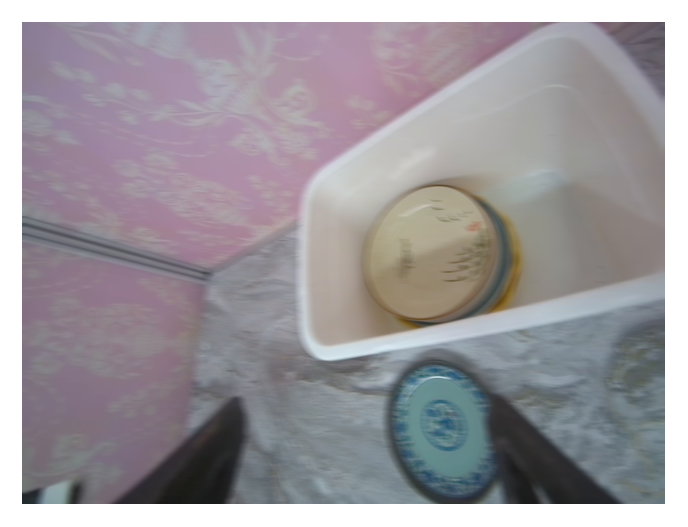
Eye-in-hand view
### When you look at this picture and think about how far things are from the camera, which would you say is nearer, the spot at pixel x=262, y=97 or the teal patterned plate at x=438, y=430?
the teal patterned plate at x=438, y=430

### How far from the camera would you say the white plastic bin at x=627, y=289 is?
around 5.8 inches

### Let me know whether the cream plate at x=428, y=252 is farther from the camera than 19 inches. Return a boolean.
false

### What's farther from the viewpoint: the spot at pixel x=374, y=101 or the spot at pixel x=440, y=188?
the spot at pixel x=374, y=101

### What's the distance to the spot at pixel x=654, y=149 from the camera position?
around 6.2 inches

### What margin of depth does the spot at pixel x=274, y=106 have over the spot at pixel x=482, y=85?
around 7.0 inches

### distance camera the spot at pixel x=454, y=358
around 14.3 inches

